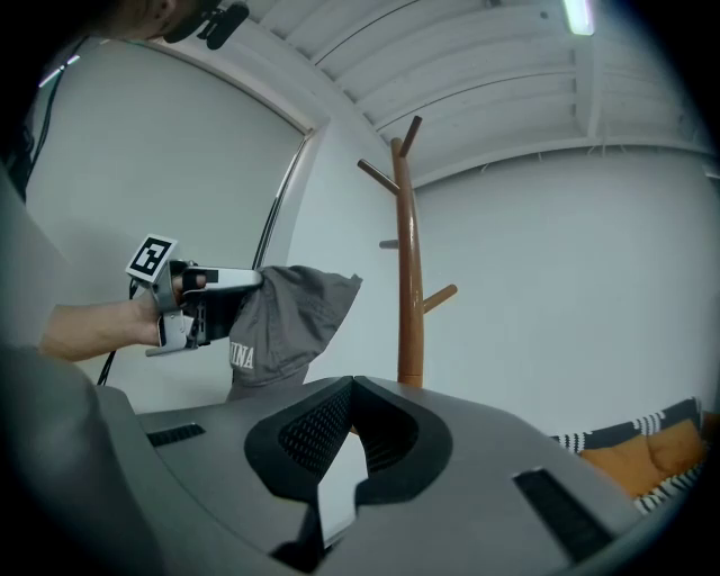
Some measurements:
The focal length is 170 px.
Distance from camera to the surface at (370,309) minus distance to the surface at (291,280): what is it, in millimeters?
around 583 mm
Distance from camera to the surface at (312,138) minus distance to the coat rack at (407,281): what is it, in millimeters?
around 612 mm
Distance from camera to the surface at (500,298) minus distance to the cap at (290,321): what is it, in millimeters?
around 664 mm
depth from camera for the surface at (286,330)
Report lengths in millimeters.
around 222 mm
How far away does the surface at (485,340) sit from the point where this was shot, in millimeters?
around 892 mm
What's the straight distance from the surface at (322,171) over to the cap at (290,321), in millimeters?
around 725 mm
How far back from the lens is the surface at (322,171), in millimeters?
around 666 mm
